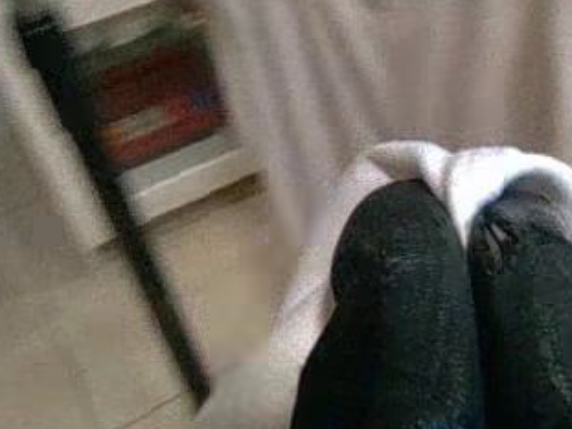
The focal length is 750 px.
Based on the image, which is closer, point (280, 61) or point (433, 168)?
point (433, 168)

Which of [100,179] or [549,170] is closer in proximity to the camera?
[549,170]

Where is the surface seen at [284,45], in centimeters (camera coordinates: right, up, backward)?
(-0.1, 12.2, -53.4)

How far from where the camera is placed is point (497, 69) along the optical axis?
1.623 ft

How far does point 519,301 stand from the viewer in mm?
68

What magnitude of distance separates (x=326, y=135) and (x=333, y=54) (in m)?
0.079

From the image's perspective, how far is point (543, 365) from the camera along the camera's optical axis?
62 millimetres

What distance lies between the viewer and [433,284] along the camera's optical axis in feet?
0.224

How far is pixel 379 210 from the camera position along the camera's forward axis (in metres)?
0.080

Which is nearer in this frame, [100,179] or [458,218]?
[458,218]

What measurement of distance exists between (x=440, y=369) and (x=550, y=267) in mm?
18

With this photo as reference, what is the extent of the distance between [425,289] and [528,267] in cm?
1.2

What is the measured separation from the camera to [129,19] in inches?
41.97

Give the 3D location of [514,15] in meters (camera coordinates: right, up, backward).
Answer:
(0.148, 0.129, -0.462)

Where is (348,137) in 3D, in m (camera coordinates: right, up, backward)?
(0.050, 0.061, -0.585)

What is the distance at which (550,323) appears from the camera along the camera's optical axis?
6.5 centimetres

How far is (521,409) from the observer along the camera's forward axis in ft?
0.203

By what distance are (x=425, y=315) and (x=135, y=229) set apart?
1.503 ft

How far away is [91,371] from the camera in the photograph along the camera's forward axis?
107.7cm

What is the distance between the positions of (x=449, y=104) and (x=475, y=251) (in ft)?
1.551

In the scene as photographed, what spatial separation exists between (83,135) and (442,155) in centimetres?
37.8
